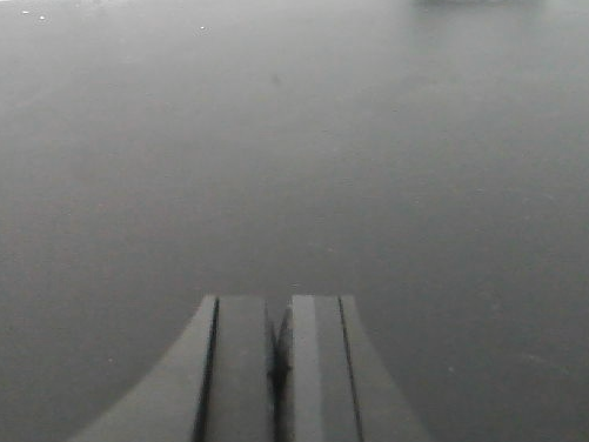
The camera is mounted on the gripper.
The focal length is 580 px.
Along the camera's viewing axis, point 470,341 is 280 millimeters out.
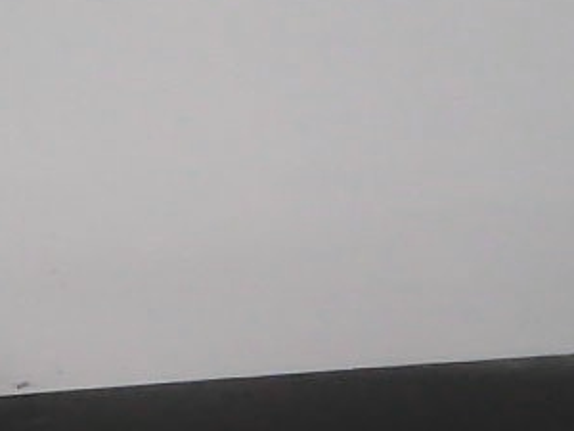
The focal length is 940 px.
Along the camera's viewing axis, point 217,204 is 761 millimeters out.
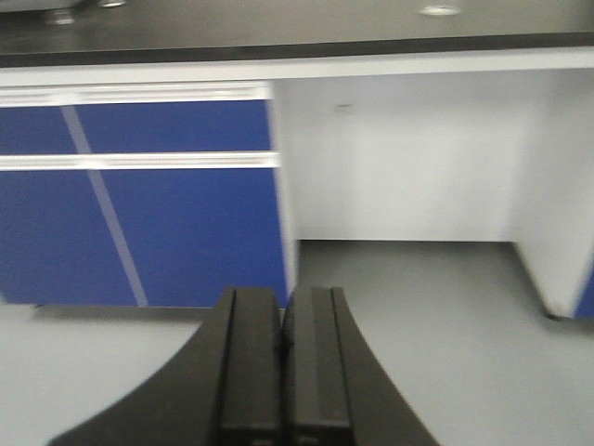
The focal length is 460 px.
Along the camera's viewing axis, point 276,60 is 792 millimeters out.
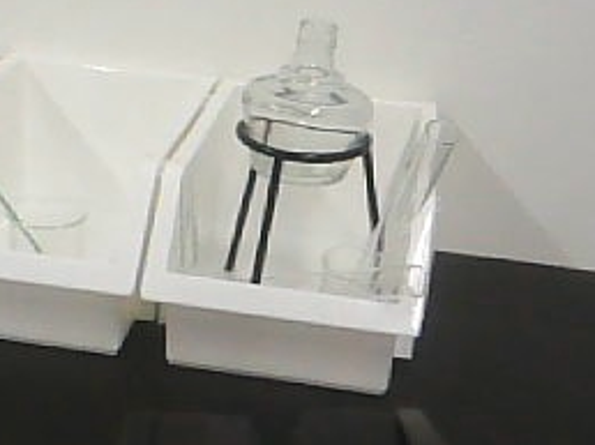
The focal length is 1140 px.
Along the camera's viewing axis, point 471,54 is 781 millimeters out.
